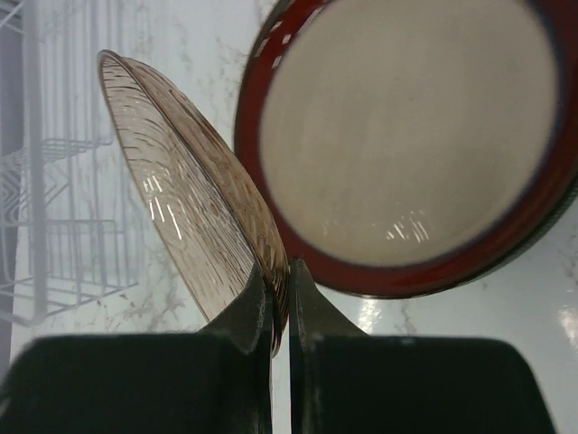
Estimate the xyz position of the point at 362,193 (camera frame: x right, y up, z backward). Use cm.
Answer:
(4.4, 1.5, -20.8)

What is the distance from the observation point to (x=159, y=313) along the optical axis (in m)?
0.39

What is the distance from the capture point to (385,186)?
200 millimetres

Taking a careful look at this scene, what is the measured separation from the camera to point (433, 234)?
184 millimetres

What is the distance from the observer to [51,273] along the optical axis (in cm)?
54.1

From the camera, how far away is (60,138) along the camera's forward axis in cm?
51.7

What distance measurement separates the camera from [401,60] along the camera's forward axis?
7.72 inches

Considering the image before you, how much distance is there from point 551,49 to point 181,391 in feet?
0.66

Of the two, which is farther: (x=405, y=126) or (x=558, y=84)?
(x=405, y=126)

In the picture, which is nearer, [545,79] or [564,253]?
[545,79]

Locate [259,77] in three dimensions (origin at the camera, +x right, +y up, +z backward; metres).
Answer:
(-0.020, 0.101, -0.253)

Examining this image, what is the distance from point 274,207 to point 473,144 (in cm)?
12.7

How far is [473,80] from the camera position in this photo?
0.573 ft

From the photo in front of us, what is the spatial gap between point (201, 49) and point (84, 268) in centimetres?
33.6

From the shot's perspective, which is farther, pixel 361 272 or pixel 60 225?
pixel 60 225

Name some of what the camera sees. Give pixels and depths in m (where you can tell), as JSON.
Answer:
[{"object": "red-rimmed plate", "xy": [414, 136], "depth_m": 0.191}, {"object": "see-through brown plate", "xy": [181, 194]}]

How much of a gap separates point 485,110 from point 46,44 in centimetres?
63.3

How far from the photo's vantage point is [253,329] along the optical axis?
78 millimetres
